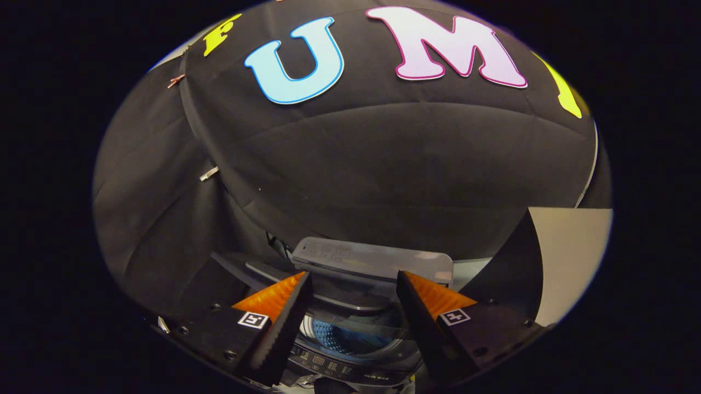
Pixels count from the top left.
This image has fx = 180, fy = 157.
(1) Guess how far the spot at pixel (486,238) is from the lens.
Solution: 22.7 inches
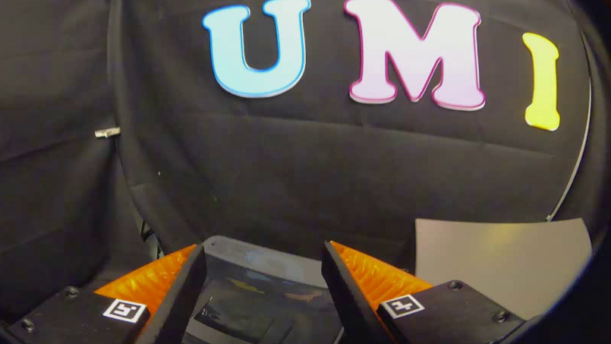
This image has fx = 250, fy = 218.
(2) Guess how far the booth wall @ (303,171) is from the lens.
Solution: 27.4 inches
